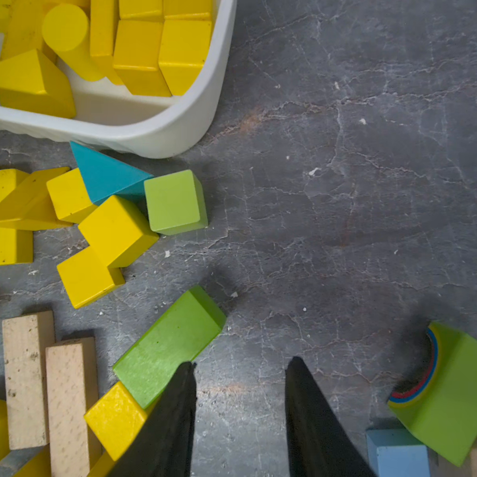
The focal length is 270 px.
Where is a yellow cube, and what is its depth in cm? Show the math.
Location: (114, 417)
Edges: (97, 437), (137, 403)
Apparent size = sqrt((137 - 97)^2 + (437 - 403)^2) = 52 px
Physical size ≈ 2.8 cm
Distance = focal length * physical size / apparent size = 270 * 2.8 / 52 = 14.5 cm
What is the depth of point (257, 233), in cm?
18.3
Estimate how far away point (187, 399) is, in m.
0.075
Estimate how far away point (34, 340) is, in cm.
17.1
